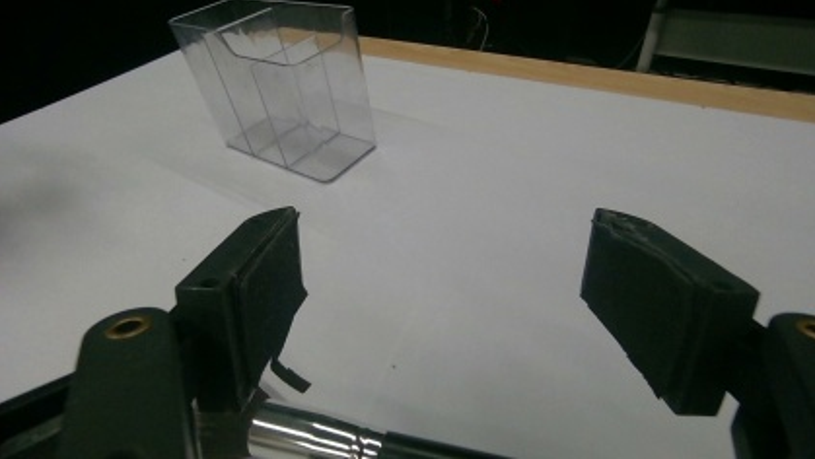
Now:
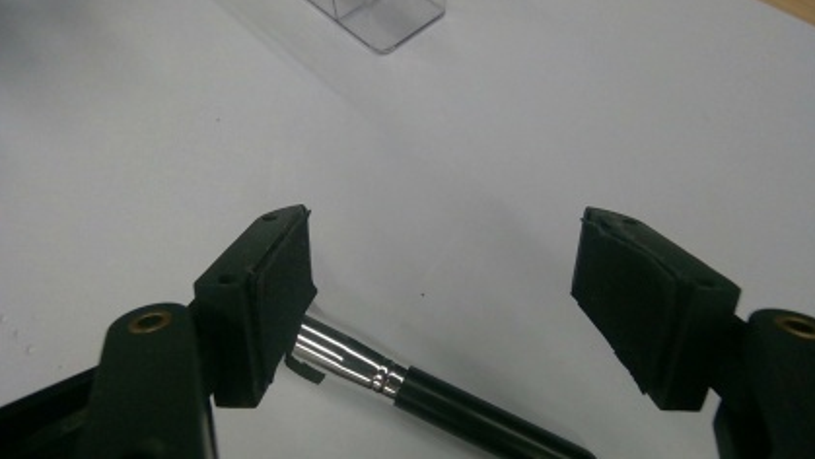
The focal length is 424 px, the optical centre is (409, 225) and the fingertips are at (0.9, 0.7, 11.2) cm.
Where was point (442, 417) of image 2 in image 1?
out of view
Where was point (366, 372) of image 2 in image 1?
[341, 444]
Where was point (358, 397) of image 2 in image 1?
out of view
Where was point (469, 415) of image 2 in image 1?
out of view
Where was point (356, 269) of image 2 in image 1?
[321, 353]
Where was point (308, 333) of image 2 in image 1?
[273, 417]
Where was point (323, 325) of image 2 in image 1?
[288, 408]
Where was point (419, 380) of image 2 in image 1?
[400, 442]
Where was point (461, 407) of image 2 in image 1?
[450, 458]
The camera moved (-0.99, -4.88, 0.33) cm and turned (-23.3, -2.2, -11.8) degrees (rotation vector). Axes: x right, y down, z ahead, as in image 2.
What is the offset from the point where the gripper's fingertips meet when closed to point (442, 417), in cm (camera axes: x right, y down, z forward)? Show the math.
Same point in image 1: out of view, so can't triangulate
Estimated depth ≈ 15.5 cm
Right of the camera = (x - centre x) * depth / focal length = (442 - 409) * 15.5 / 424 = 1.2 cm
Down from the camera = (y - centre y) * depth / focal length = (417 - 225) * 15.5 / 424 = 7.0 cm
From the fingertips = (right, down, depth) - fingertips = (1.2, 7.0, 15.5) - (0.9, 0.7, 11.2) = (0.3, 6.3, 4.3) cm
Between the fingers? no
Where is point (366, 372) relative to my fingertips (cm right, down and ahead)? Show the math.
Same point in image 1: (341, 444)
Lens distortion: small
With the camera's turn undone = (341, 444) rotated by (23.3, 2.2, 11.8) degrees = (342, 241)
Parallax in y = 241 - 372 = -131 px
Pixels from centre = 241 - 225 = 16 px
Depth = (focal length * move down - pixels from centre * move ahead) / parallax = (424 * (-4.88) - 16 * 0.33) / (-131) = (-2069.12 - 5.28) / (-131) = -2074.4 / (-131) = 15.8 cm
Right of the camera = (x - centre x) * depth / focal length = (366 - 409) * 15.8 / 424 = -1.6 cm
Down from the camera = (y - centre y) * depth / focal length = (372 - 225) * 15.8 / 424 = 5.5 cm
From the fingertips = (right, down, depth) - fingertips = (-1.6, 5.5, 15.8) - (0.9, 0.7, 11.2) = (-2.5, 4.8, 4.6) cm
Between the fingers? no
